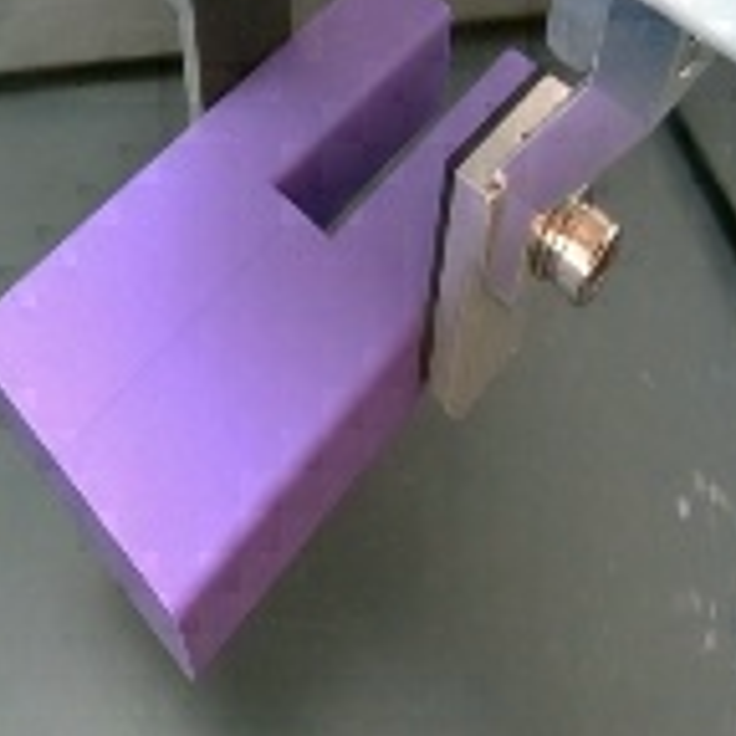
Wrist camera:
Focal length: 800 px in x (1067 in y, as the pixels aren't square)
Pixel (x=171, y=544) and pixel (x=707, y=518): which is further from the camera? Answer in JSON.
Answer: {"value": "pixel (x=707, y=518)"}
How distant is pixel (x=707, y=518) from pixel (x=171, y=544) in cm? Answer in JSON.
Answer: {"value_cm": 15.7}
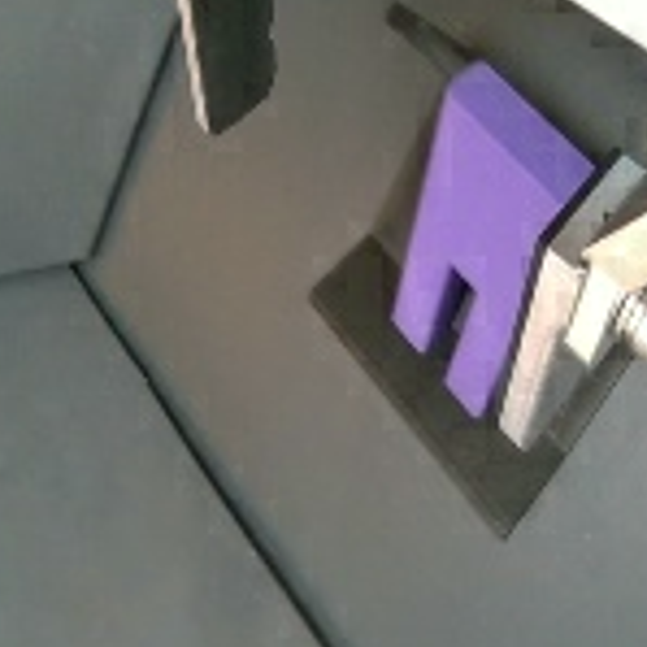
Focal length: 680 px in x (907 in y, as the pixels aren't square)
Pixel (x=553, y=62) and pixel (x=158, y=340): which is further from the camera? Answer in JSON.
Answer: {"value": "pixel (x=158, y=340)"}
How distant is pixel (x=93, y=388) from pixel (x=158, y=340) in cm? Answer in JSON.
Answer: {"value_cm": 4.6}
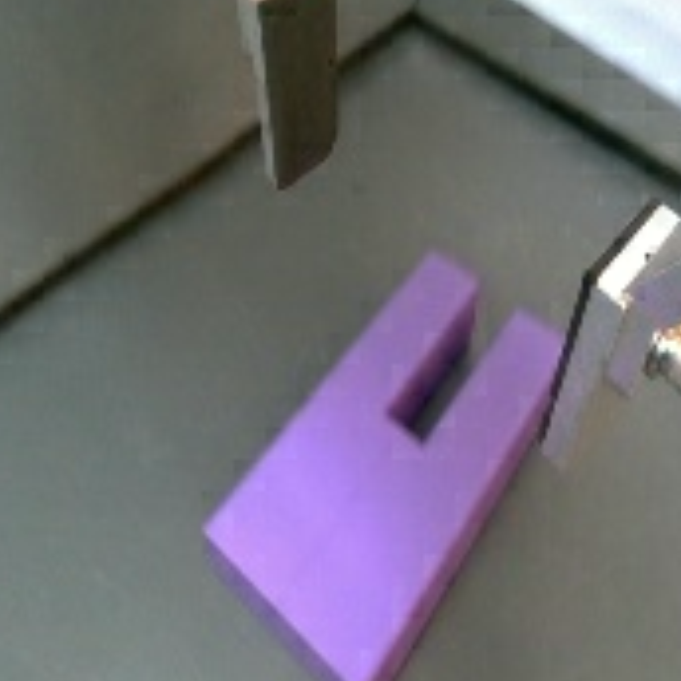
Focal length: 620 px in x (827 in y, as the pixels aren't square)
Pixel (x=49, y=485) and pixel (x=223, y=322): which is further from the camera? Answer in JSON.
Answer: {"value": "pixel (x=223, y=322)"}
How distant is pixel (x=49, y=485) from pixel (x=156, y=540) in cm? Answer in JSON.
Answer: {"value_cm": 3.8}
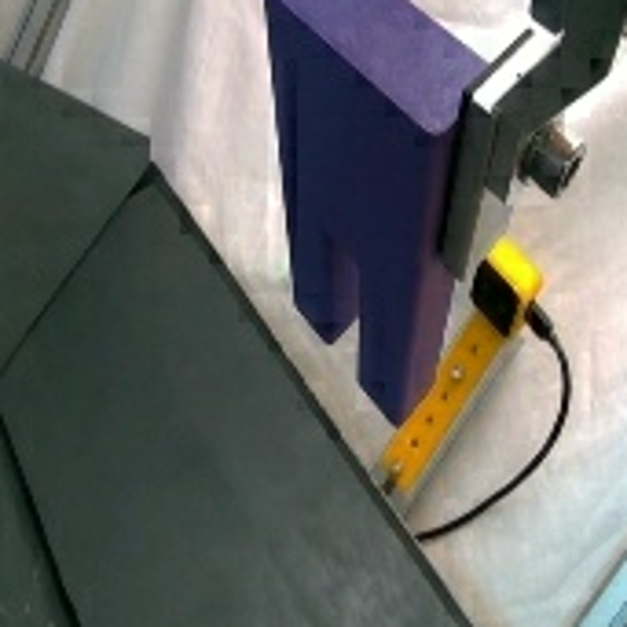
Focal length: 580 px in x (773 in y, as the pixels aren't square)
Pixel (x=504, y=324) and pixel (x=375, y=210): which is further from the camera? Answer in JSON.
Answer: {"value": "pixel (x=504, y=324)"}
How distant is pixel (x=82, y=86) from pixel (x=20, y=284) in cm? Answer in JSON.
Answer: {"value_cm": 40.0}
